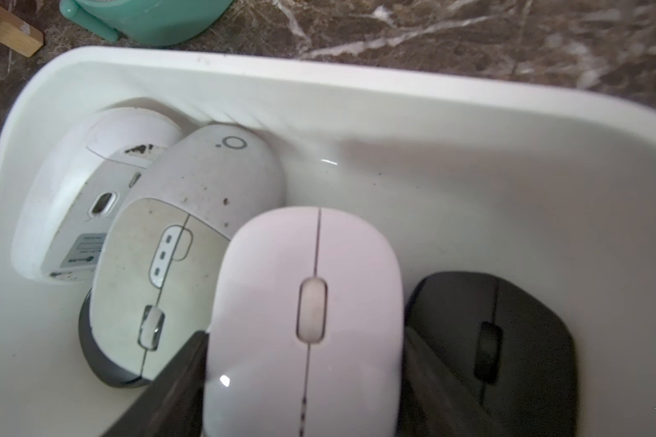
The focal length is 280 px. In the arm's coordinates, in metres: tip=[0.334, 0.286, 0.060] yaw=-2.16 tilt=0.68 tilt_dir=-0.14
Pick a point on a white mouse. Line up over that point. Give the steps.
White mouse: pixel (309, 283)
Spot straight below the gripper: (300, 347)
Error right in the picture: about 0.007 m
Error up in the picture: about 0.022 m
Picture right, in the arm's axes = (cos(yaw), sin(yaw)) = (cos(-2.16), sin(-2.16)) = (-0.556, -0.831)
Picture up, in the arm's axes = (-sin(yaw), cos(yaw)) = (0.831, -0.556)
Move = error right * picture right + error up * picture up = 0.007 * (-0.556, -0.831) + 0.022 * (0.831, -0.556) = (0.014, -0.018) m
New position = tip + move = (0.334, 0.286) + (0.014, -0.018) = (0.348, 0.268) m
Distance to move = sqrt(0.014^2 + (-0.018)^2) = 0.023 m
Lined up already (within 0.02 m)? 0.023 >= 0.02, so no
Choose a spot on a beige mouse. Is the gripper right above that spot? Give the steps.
Beige mouse: pixel (179, 248)
Spot straight below the gripper: (300, 347)
Error right in the picture: about -0.046 m
Error up in the picture: about 0.029 m
Picture right, in the arm's axes = (cos(yaw), sin(yaw)) = (cos(-2.16), sin(-2.16)) = (-0.556, -0.831)
Picture up, in the arm's axes = (-sin(yaw), cos(yaw)) = (0.831, -0.556)
Move = error right * picture right + error up * picture up = -0.046 * (-0.556, -0.831) + 0.029 * (0.831, -0.556) = (0.050, 0.022) m
New position = tip + move = (0.334, 0.286) + (0.050, 0.022) = (0.384, 0.308) m
Distance to move = sqrt(0.050^2 + 0.022^2) = 0.055 m
Lined up (within 0.02 m)? 0.055 >= 0.02, so no
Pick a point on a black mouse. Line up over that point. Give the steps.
Black mouse: pixel (496, 335)
Spot straight below the gripper: (300, 347)
Error right in the picture: about 0.062 m
Error up in the picture: about 0.004 m
Picture right, in the arm's axes = (cos(yaw), sin(yaw)) = (cos(-2.16), sin(-2.16)) = (-0.556, -0.831)
Picture up, in the arm's axes = (-sin(yaw), cos(yaw)) = (0.831, -0.556)
Move = error right * picture right + error up * picture up = 0.062 * (-0.556, -0.831) + 0.004 * (0.831, -0.556) = (-0.031, -0.054) m
New position = tip + move = (0.334, 0.286) + (-0.031, -0.054) = (0.303, 0.232) m
Distance to move = sqrt((-0.031)^2 + (-0.054)^2) = 0.062 m
Lined up already (within 0.02 m)? 0.062 >= 0.02, so no
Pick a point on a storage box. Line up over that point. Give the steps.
Storage box: pixel (335, 78)
Spot straight below the gripper: (300, 347)
Error right in the picture: about 0.017 m
Error up in the picture: about 0.076 m
Picture right, in the arm's axes = (cos(yaw), sin(yaw)) = (cos(-2.16), sin(-2.16)) = (-0.556, -0.831)
Picture up, in the arm's axes = (-sin(yaw), cos(yaw)) = (0.831, -0.556)
Move = error right * picture right + error up * picture up = 0.017 * (-0.556, -0.831) + 0.076 * (0.831, -0.556) = (0.054, -0.056) m
New position = tip + move = (0.334, 0.286) + (0.054, -0.056) = (0.388, 0.230) m
Distance to move = sqrt(0.054^2 + (-0.056)^2) = 0.078 m
Lined up already (within 0.02 m)? 0.078 >= 0.02, so no
